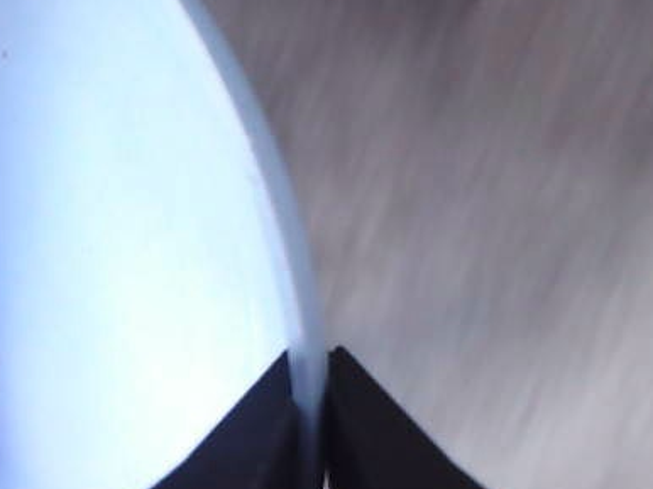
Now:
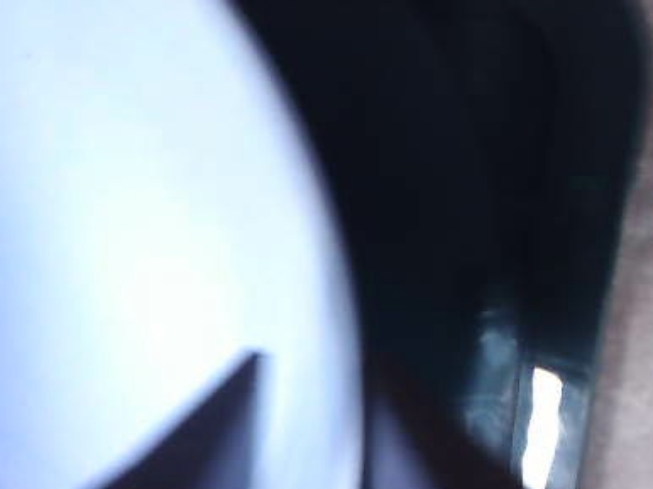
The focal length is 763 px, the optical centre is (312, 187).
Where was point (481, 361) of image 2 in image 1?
out of view
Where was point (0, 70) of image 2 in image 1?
out of view
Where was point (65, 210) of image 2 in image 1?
out of view
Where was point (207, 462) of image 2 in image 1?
on the gripper
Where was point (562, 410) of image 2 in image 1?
out of view
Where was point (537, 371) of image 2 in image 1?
out of view
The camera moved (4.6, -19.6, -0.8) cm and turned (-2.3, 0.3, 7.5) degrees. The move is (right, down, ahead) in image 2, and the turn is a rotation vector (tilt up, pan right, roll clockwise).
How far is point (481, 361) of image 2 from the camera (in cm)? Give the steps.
Match in image 1: out of view, so can't triangulate
Depth ≈ 13.9 cm
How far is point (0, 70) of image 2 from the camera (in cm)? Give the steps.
Match in image 1: out of view, so can't triangulate
Depth ≈ 18.3 cm
